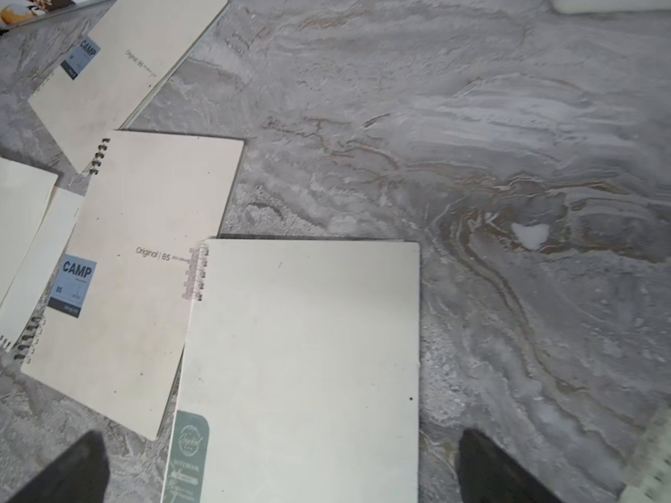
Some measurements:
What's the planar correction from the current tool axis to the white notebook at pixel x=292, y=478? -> 0.3 cm right, 16.0 cm down
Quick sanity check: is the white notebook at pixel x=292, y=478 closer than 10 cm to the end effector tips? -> nope
